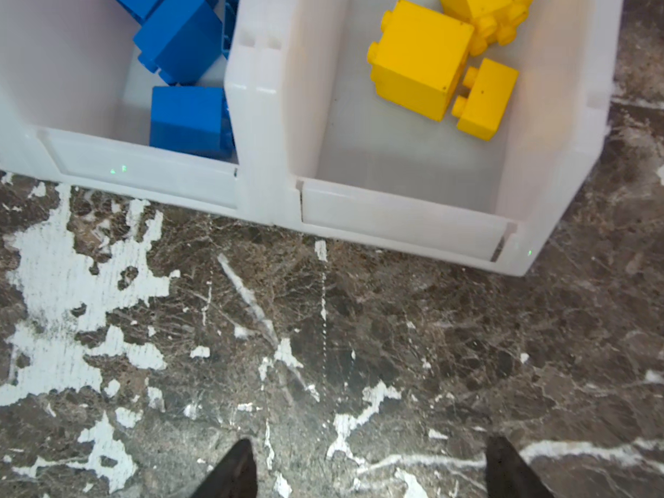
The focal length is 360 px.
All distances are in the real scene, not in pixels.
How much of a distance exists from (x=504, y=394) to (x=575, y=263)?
75mm

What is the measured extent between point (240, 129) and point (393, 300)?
11.1cm

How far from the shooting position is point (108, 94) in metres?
0.216

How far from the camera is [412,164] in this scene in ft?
0.647

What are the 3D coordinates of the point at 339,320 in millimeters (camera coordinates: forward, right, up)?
(201, 5, -37)

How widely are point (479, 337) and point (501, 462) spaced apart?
11.7 cm

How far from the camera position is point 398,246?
6.54 inches

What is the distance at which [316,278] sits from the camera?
0.205 m

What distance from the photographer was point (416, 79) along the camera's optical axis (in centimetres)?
16.6

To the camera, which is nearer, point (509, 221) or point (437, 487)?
point (509, 221)

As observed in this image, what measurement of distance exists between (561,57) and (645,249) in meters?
0.112

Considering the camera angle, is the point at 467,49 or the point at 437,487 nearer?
the point at 467,49

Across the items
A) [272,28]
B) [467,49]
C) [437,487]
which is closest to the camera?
[272,28]

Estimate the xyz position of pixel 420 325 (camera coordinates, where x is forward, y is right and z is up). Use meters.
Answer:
(0.194, 0.049, -0.039)

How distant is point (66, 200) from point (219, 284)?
10.3 centimetres

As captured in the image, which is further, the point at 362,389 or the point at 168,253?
the point at 168,253

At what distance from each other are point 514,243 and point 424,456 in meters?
0.117

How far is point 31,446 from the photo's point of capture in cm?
22.5

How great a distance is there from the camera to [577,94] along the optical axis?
0.117m

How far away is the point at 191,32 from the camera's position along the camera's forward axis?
0.192 metres

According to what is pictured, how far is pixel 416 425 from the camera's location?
19.2cm

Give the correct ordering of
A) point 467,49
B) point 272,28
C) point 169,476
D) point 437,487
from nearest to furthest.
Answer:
point 272,28 → point 467,49 → point 437,487 → point 169,476

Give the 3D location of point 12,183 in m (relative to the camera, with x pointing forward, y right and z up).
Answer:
(0.237, -0.186, 0.036)
